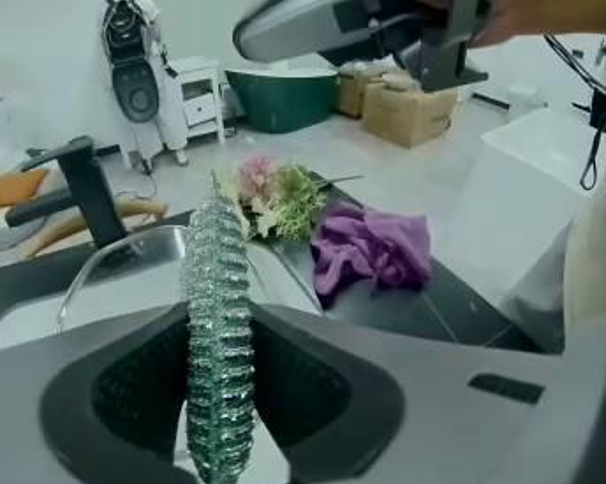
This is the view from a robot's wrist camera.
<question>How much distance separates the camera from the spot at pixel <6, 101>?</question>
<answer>around 1099 millimetres</answer>
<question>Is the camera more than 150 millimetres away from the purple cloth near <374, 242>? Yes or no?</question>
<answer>yes</answer>
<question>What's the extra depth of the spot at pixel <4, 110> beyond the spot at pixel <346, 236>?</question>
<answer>around 668 millimetres</answer>
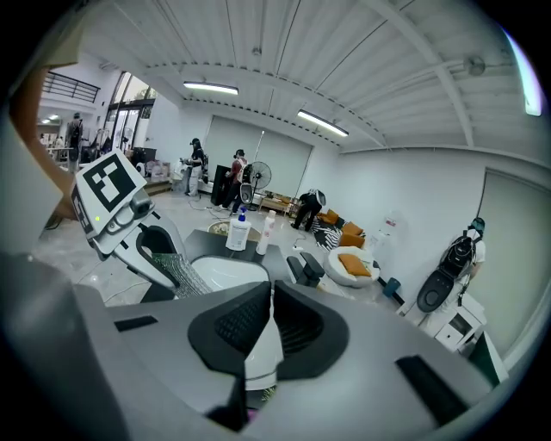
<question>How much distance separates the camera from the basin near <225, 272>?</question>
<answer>around 459 millimetres</answer>
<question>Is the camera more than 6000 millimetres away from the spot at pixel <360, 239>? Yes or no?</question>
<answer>no</answer>
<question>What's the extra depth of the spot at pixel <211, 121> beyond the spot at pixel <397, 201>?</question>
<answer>around 1211 millimetres</answer>
